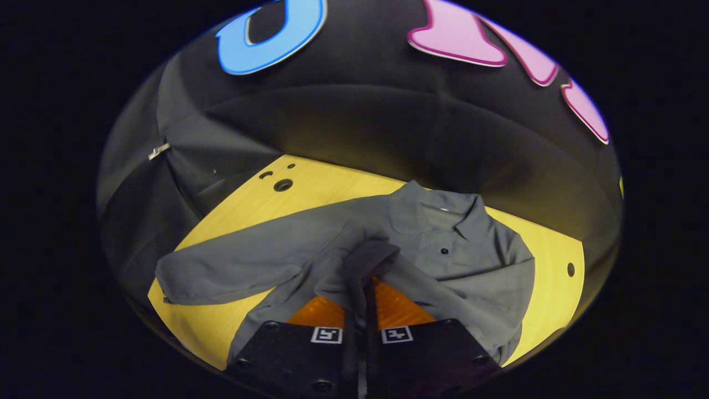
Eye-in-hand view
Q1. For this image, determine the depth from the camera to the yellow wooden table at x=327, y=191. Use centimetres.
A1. Maybe 42.5 centimetres.

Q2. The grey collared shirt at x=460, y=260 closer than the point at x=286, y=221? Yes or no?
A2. yes

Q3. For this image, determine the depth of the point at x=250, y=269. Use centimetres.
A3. The depth is 24.9 centimetres.

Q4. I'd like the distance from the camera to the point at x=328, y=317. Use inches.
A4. Approximately 3.2 inches.

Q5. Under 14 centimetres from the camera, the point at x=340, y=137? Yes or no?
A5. no

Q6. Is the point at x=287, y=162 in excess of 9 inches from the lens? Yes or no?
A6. yes

